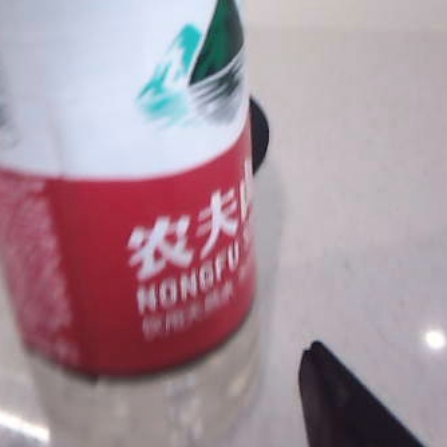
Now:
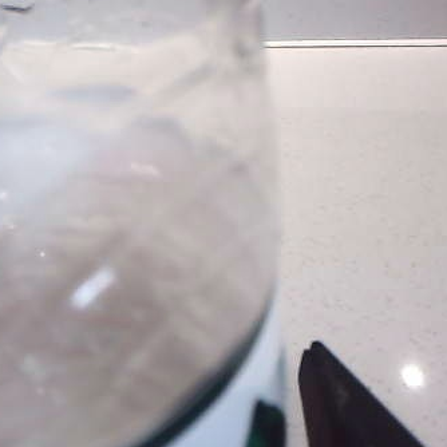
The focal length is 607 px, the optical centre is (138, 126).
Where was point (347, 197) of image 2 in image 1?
[353, 81]
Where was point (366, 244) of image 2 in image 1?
[363, 112]
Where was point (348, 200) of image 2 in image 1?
[353, 83]
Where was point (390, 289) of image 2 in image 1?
[377, 141]
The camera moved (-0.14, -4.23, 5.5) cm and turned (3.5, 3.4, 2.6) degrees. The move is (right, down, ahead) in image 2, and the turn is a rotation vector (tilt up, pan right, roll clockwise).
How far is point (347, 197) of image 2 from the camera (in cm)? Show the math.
Match in image 1: (353, 81)
Lens distortion: small
Corrected for the turn = (353, 81) rotated by (-3.5, -3.4, -2.6) degrees = (311, 110)
Shift in y = 110 - 197 = -87 px
Pixels from centre = 110 - 126 = -16 px
Depth = (focal length · move down - pixels from centre · move ahead) / shift = (607 · (-4.23) - (-16) · 5.5) / (-87) = (-2567.61 - (-88)) / (-87) = -2479.61 / (-87) = 28.5 cm
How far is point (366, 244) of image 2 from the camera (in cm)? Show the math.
Match in image 1: (363, 112)
Lens distortion: small
Corrected for the turn = (363, 112) rotated by (-3.5, -3.4, -2.6) degrees = (323, 140)
Shift in y = 140 - 244 = -104 px
Pixels from centre = 140 - 126 = 14 px
Depth = (focal length · move down - pixels from centre · move ahead) / shift = (607 · (-4.23) - 14 · 5.5) / (-104) = (-2567.61 - 77) / (-104) = -2644.61 / (-104) = 25.4 cm
